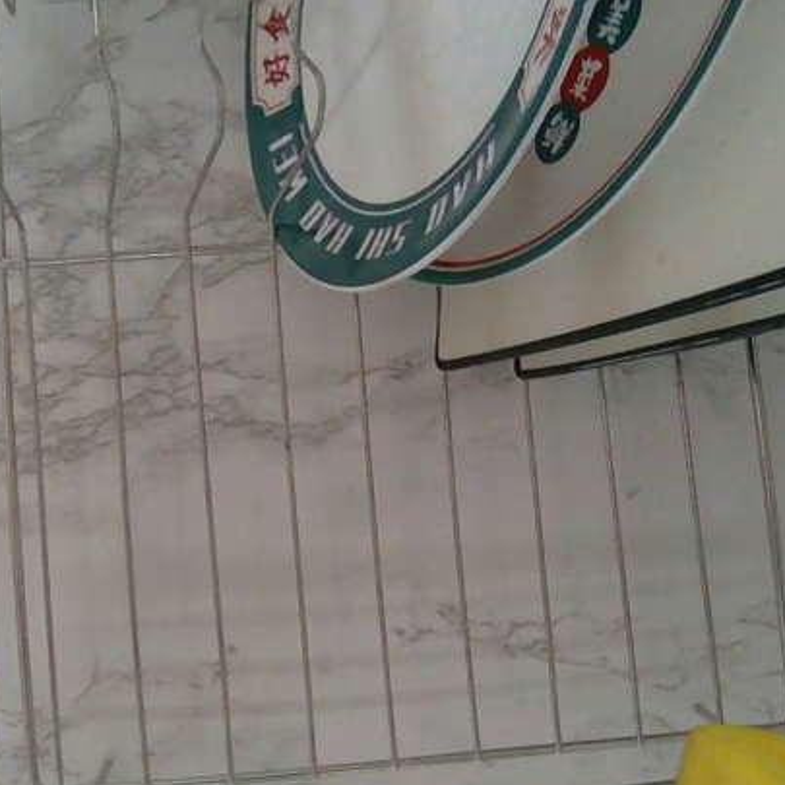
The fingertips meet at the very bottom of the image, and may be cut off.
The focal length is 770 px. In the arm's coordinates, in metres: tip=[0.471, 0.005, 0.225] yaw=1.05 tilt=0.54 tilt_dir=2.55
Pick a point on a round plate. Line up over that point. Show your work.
Round plate: at (413, 113)
Spot straight below the gripper: (282, 615)
Error right in the image ≈ 0.039 m
Error up in the image ≈ 0.156 m
Image right, in the arm's axes = (cos(yaw), sin(yaw)) = (cos(1.05), sin(1.05)) = (0.498, 0.867)
Image up, in the arm's axes = (-sin(yaw), cos(yaw)) = (-0.867, 0.498)
Move = error right * image right + error up * image up = 0.039 * (0.498, 0.867) + 0.156 * (-0.867, 0.498) = (-0.116, 0.112) m
Target = tip + move = (0.471, 0.005) + (-0.116, 0.112) = (0.355, 0.117) m
Distance to move = sqrt((-0.116)^2 + 0.112^2) = 0.161 m
Lined up to begin with (within 0.02 m)? 0.161 >= 0.02, so no
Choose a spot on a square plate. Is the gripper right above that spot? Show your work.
Square plate: at (762, 212)
Spot straight below the gripper: (282, 615)
Error right in the image ≈ 0.114 m
Error up in the image ≈ 0.107 m
Image right, in the arm's axes = (cos(yaw), sin(yaw)) = (cos(1.05), sin(1.05)) = (0.498, 0.867)
Image up, in the arm's axes = (-sin(yaw), cos(yaw)) = (-0.867, 0.498)
Move = error right * image right + error up * image up = 0.114 * (0.498, 0.867) + 0.107 * (-0.867, 0.498) = (-0.036, 0.152) m
Target = tip + move = (0.471, 0.005) + (-0.036, 0.152) = (0.435, 0.157) m
Distance to move = sqrt((-0.036)^2 + 0.152^2) = 0.156 m
Lined up (within 0.02 m)? 0.156 >= 0.02, so no
